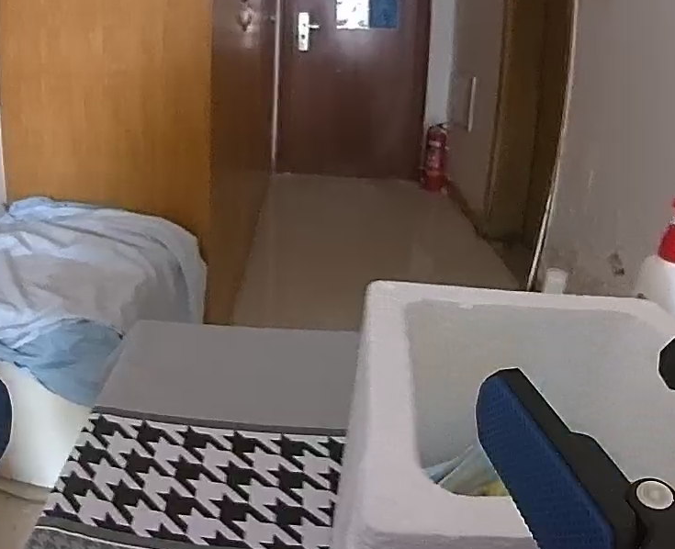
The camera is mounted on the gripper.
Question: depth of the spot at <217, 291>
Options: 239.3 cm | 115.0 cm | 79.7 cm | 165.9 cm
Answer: 165.9 cm

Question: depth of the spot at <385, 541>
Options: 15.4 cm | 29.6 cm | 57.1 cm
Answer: 15.4 cm

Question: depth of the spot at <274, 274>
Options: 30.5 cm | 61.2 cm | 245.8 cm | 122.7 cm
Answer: 245.8 cm

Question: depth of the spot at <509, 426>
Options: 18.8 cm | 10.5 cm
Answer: 10.5 cm

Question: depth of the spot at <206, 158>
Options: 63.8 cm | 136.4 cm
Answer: 136.4 cm

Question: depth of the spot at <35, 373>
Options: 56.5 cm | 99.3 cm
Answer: 99.3 cm

